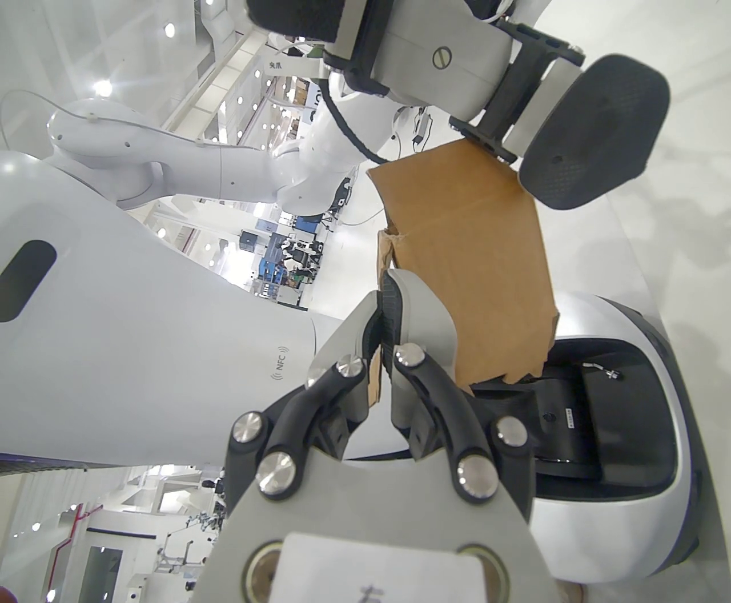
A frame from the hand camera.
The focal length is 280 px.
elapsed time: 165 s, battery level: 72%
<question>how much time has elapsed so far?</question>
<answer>165 seconds have elapsed.</answer>
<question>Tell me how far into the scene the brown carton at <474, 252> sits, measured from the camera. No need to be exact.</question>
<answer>0.12 m</answer>
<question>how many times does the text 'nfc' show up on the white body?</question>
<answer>just once</answer>
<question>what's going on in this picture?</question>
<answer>a robot gripper is pinching a torn piece of brown cardboard in a bright indoor space, with a white robot body and another gripper nearby.</answer>
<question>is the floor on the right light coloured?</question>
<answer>yes, it is</answer>
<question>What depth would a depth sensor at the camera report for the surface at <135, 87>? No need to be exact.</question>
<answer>3.74 m</answer>
